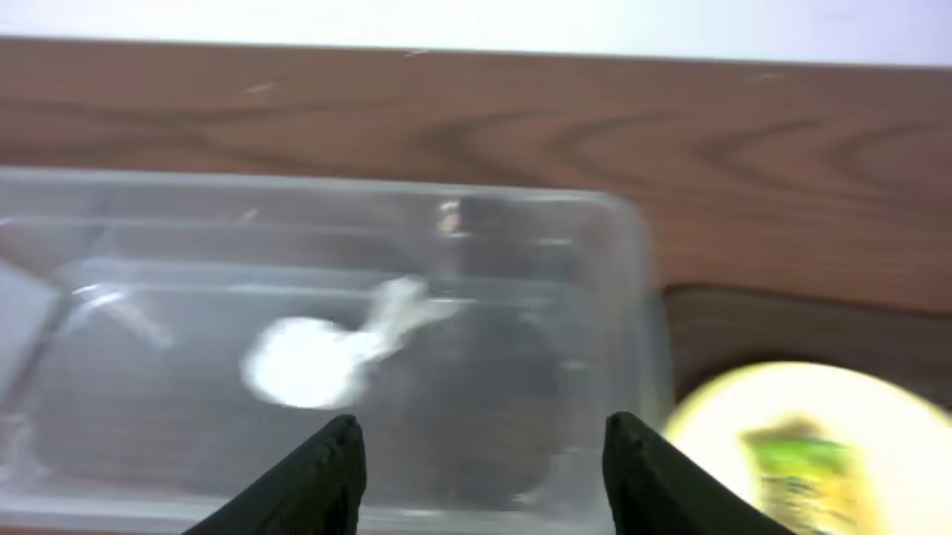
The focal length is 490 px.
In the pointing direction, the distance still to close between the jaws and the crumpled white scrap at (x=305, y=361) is 13.6 cm.
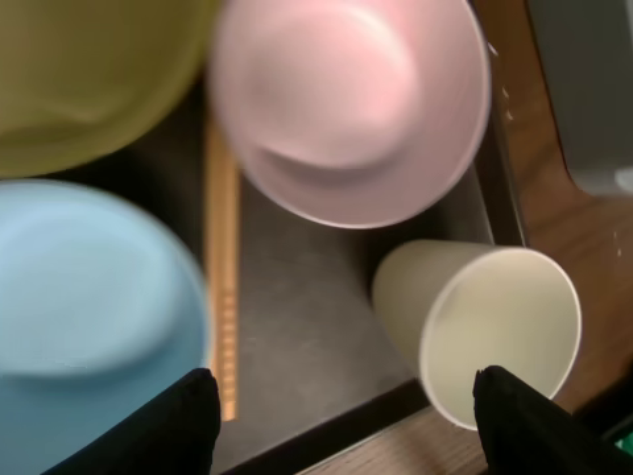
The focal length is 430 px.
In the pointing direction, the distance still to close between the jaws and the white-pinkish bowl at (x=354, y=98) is 16.0 cm.
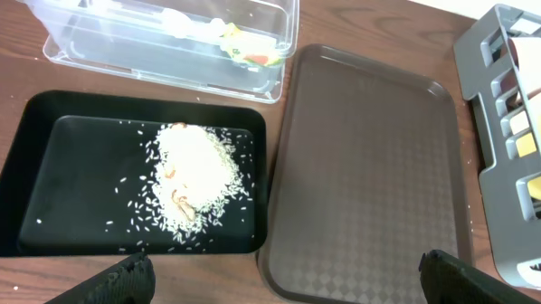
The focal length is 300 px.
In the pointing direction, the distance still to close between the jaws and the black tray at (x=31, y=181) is 20.9 cm.
